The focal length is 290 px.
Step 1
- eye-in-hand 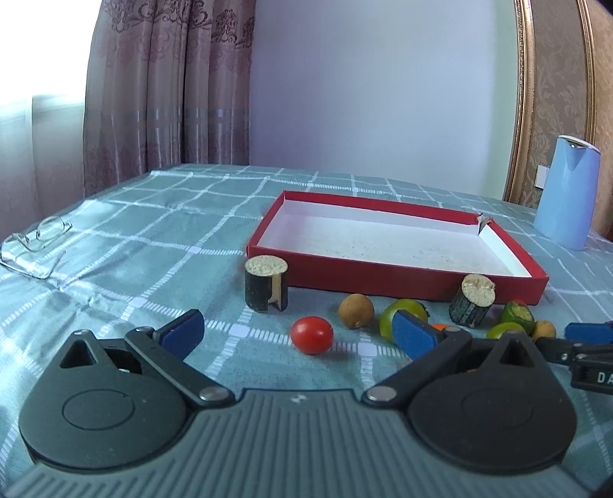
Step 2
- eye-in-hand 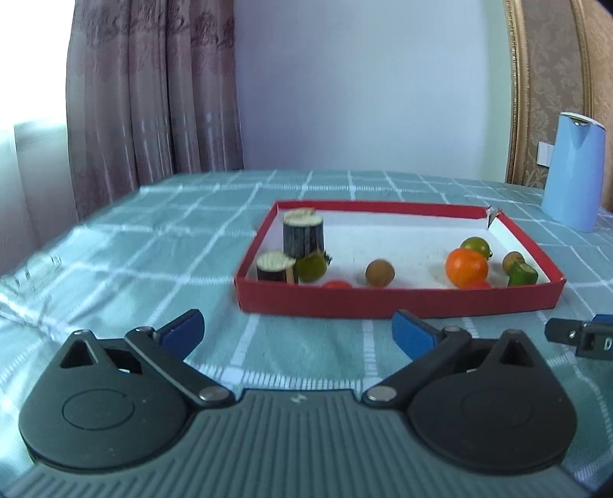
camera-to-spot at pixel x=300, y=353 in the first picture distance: 0.177 metres.
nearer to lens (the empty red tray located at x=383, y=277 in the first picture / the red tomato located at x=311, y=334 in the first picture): The red tomato.
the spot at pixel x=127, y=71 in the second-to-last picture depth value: 0.703 metres.
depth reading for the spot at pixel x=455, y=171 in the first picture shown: 1.049 metres.
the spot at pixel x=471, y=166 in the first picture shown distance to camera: 1.007 metres.
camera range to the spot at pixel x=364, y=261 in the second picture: 0.294 metres.
